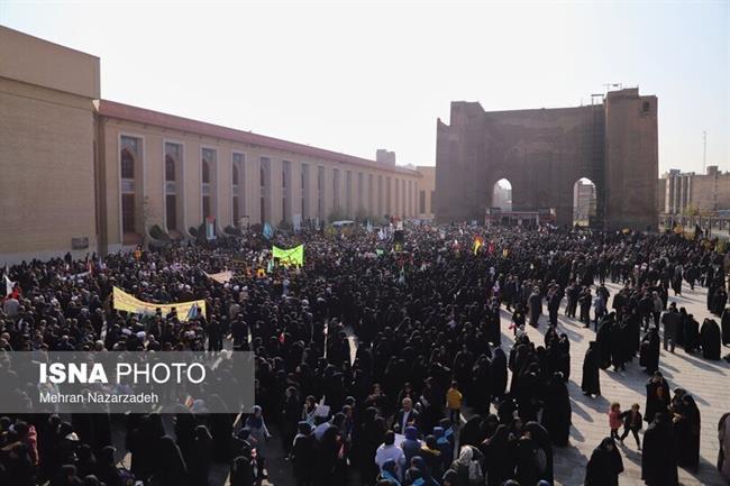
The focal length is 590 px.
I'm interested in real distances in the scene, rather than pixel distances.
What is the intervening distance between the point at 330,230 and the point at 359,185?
2100cm

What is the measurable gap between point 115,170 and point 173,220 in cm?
522

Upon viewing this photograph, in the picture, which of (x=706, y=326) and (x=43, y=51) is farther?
(x=43, y=51)

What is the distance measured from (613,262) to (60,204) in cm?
2243

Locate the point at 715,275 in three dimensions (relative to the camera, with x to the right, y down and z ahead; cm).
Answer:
(1177, 109, 1980)

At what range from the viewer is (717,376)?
36.3ft

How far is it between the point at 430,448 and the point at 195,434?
2.54m

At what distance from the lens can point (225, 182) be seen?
36.1 m

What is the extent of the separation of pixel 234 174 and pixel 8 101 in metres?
16.5

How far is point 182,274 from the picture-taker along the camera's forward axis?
17562 millimetres

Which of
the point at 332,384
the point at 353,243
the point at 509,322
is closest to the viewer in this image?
the point at 332,384

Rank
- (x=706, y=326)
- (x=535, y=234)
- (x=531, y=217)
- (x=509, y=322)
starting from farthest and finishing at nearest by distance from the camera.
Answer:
1. (x=531, y=217)
2. (x=535, y=234)
3. (x=509, y=322)
4. (x=706, y=326)

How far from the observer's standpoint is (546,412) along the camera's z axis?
8.07m

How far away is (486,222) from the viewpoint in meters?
44.6

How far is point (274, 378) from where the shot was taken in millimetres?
8398

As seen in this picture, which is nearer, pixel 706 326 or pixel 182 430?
pixel 182 430

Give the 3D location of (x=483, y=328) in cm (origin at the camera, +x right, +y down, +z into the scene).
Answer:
(230, 166, 1145)

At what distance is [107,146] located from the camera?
27.9 m

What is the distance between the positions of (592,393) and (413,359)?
330 cm

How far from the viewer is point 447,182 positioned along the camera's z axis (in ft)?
164

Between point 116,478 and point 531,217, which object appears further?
point 531,217

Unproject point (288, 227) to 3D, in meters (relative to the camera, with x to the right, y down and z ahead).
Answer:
(-5.40, -1.10, 41.47)

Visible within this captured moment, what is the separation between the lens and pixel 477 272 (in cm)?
1822
